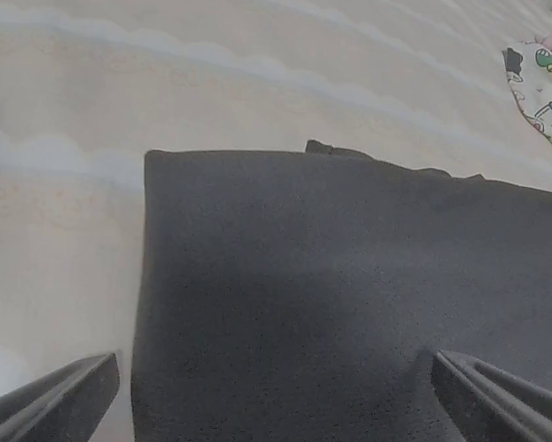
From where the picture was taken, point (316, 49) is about 194 mm away.
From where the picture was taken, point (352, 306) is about 101 mm away.
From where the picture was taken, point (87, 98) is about 125 mm away.
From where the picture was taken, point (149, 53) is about 146 mm away.
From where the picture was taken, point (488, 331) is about 123 mm away.
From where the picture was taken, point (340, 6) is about 231 mm away.
